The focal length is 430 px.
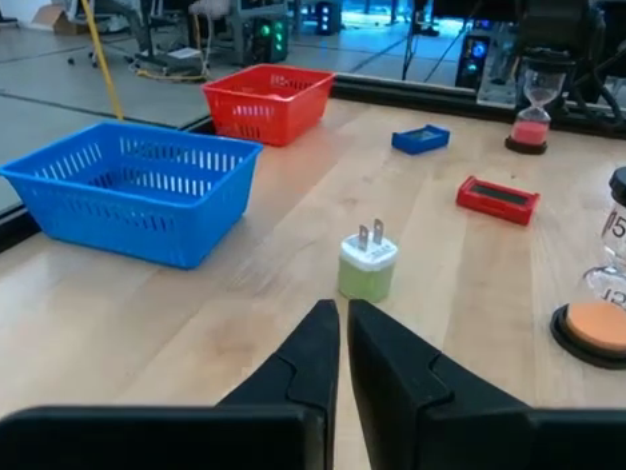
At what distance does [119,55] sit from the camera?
3972mm

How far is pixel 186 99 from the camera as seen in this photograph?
3.11 meters

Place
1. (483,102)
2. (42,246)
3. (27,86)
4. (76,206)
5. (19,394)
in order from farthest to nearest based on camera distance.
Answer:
(27,86)
(483,102)
(42,246)
(76,206)
(19,394)

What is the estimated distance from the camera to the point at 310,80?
575mm

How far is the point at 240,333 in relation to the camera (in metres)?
0.24

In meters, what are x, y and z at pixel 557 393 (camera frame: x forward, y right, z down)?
(0.221, 0.124, 0.080)

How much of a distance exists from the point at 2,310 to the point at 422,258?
10.79 inches

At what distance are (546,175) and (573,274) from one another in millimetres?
179

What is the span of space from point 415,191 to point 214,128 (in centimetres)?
25.2

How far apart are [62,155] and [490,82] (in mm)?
616

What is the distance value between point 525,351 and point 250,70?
1.562 feet

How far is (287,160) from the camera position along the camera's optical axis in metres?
0.46

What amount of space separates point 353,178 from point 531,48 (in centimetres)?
28.2

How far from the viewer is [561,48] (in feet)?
1.66

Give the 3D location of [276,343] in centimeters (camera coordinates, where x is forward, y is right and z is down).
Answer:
(23.9, -2.0, 6.0)

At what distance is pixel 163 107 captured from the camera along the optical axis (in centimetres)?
295.0

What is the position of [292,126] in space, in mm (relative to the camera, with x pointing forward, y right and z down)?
(490, -23, -123)

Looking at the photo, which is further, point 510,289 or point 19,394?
point 510,289

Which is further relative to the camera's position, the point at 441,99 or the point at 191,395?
the point at 441,99

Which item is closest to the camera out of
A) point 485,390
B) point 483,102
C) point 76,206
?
point 485,390

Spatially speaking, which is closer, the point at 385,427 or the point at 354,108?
the point at 385,427

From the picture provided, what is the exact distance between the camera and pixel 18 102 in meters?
3.06

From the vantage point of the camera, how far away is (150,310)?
0.26m
